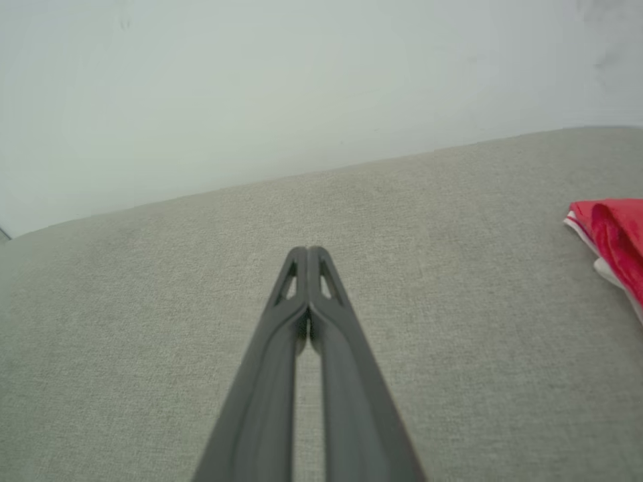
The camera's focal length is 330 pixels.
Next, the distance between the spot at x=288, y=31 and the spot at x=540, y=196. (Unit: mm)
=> Around 445 mm
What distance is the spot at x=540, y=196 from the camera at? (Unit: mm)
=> Around 318 mm
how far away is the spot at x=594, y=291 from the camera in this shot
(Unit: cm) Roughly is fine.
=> Around 23 cm
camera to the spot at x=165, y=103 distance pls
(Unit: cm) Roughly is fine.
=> Around 60 cm
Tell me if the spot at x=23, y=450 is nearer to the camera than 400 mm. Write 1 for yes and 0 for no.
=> 1
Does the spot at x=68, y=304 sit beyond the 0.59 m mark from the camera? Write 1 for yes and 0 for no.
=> 0
